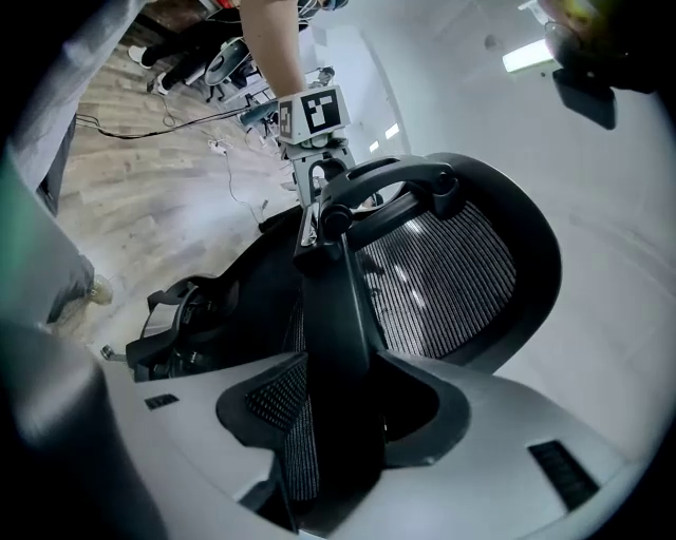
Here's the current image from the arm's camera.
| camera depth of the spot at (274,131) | 2929 mm |
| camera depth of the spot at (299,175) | 236 mm |
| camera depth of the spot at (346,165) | 260 mm |
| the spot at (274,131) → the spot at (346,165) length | 4390 mm |
